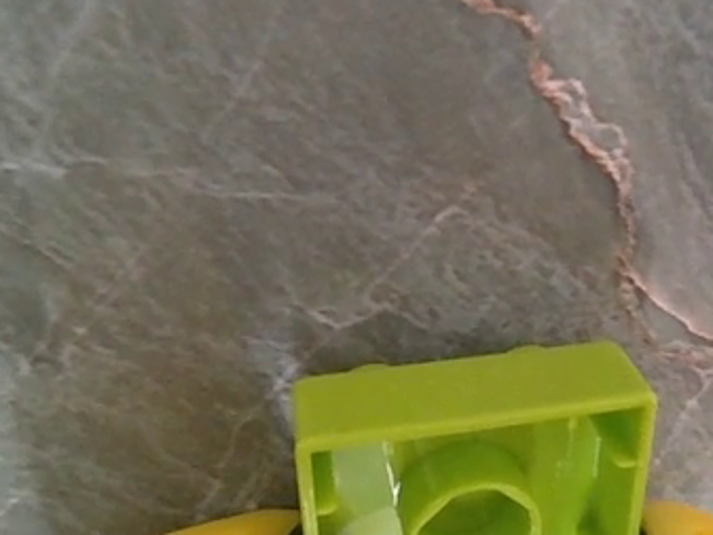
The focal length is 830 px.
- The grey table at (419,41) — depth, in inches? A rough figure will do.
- 3 inches
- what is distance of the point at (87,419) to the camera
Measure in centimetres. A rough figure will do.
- 8 centimetres
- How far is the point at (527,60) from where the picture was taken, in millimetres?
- 71 millimetres
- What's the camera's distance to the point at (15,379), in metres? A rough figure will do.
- 0.08 metres
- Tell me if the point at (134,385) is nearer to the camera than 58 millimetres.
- No
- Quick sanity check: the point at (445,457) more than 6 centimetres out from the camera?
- Yes
